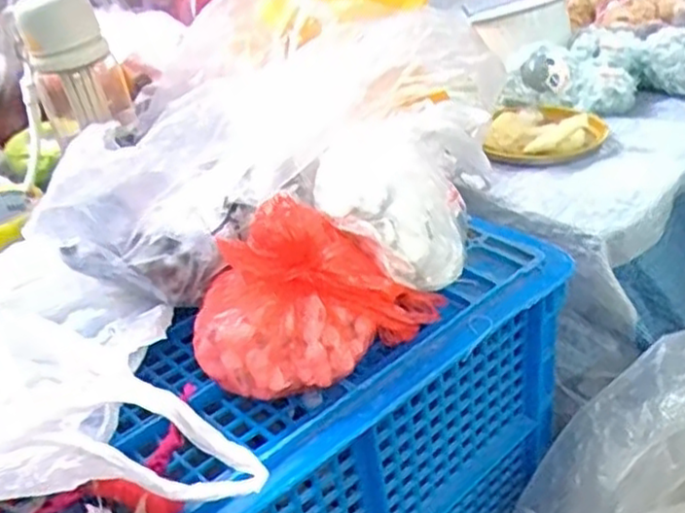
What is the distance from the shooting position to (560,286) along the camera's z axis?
57.8cm

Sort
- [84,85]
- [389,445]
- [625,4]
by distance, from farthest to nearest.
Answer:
[625,4], [84,85], [389,445]

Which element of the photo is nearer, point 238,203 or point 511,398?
point 238,203

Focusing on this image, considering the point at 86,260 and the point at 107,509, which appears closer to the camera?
the point at 107,509

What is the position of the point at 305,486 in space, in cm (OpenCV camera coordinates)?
(-2.4, 14.9, 46.8)

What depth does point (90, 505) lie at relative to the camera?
16.81 inches

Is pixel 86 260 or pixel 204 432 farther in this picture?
pixel 86 260

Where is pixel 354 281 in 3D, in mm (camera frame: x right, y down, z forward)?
(8, 17, 497)

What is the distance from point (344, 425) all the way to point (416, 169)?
0.206 metres

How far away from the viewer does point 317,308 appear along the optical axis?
0.486 m

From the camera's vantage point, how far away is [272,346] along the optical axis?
1.555 ft

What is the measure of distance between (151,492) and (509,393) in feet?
1.067

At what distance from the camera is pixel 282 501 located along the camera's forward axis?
1.494 feet

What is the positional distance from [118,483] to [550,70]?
0.645 meters

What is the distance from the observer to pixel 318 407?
48.1 cm

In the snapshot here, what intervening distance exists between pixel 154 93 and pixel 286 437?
379 millimetres

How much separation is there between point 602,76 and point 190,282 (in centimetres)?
52.2

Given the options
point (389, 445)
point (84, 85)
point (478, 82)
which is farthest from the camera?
point (84, 85)

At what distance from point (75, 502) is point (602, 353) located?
19.09 inches

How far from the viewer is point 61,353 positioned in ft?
1.623

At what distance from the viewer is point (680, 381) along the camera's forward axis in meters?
0.577

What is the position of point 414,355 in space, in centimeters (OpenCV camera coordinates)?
(5.1, 7.0, 51.3)

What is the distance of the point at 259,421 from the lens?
49.2cm
